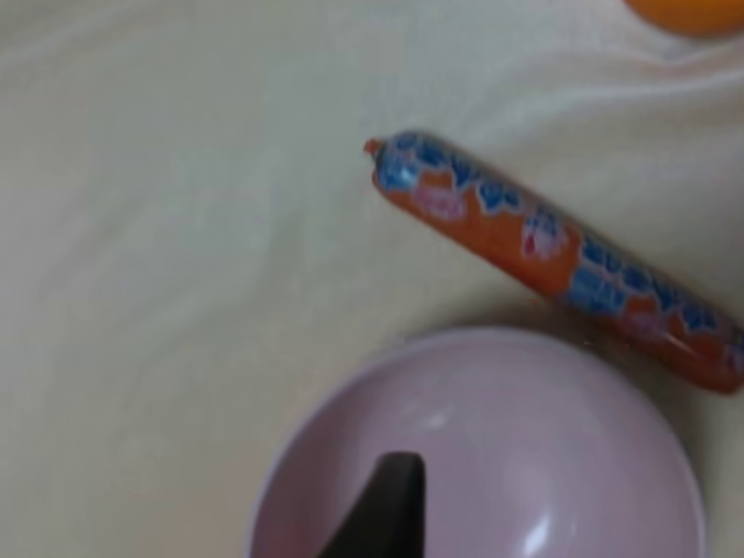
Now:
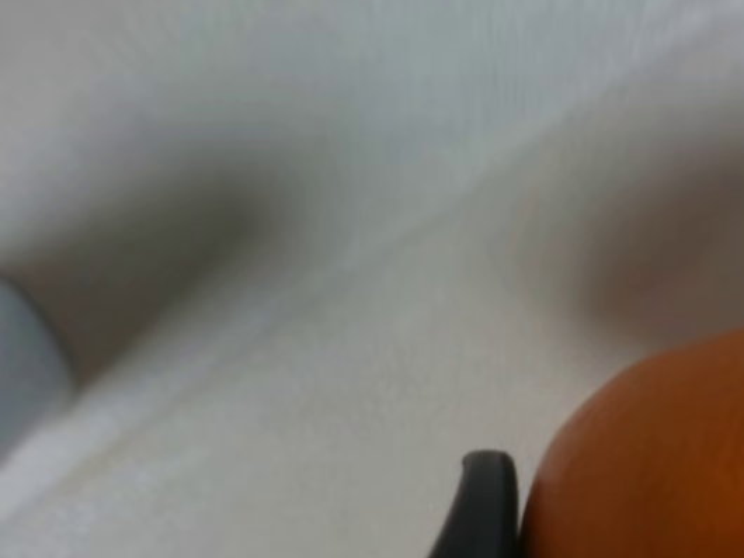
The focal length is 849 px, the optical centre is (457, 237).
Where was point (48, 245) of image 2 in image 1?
out of view
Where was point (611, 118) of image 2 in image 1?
out of view
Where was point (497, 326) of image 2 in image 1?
out of view
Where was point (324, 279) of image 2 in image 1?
out of view
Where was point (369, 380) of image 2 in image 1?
out of view
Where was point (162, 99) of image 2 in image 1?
out of view
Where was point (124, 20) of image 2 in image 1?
out of view
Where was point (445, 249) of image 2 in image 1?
out of view
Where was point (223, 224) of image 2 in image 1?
out of view
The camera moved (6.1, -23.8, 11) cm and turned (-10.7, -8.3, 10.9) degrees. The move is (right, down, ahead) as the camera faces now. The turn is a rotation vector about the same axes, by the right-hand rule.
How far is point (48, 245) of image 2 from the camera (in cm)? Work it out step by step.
In image 1: out of view, so can't triangulate
Estimated depth: about 18.3 cm
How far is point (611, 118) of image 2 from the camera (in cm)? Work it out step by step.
In image 1: out of view, so can't triangulate
Estimated depth: about 17.3 cm
